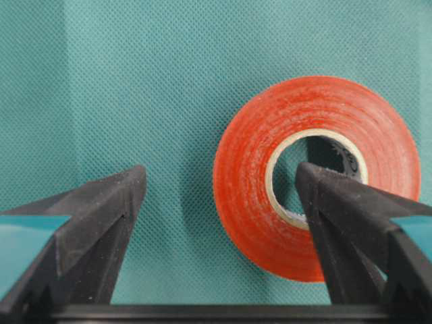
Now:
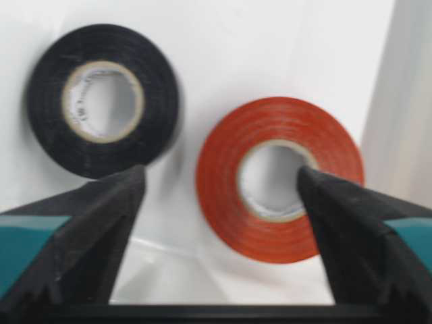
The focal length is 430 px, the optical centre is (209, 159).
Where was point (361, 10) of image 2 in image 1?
out of view
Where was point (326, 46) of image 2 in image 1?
out of view
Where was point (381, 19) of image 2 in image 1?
out of view
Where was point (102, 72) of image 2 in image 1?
out of view
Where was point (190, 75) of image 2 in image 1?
out of view
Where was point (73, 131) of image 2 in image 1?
out of view
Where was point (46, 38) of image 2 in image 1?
out of view
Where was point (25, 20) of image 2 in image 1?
out of view
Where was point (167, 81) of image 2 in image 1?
out of view
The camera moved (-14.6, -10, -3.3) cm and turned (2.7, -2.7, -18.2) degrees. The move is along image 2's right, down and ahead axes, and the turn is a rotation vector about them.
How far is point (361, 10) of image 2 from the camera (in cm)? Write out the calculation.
Same point in image 1: out of view, so can't triangulate
Estimated depth ≈ 20.6 cm
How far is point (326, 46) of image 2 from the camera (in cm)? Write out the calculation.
Same point in image 1: out of view, so can't triangulate
Estimated depth ≈ 20.7 cm
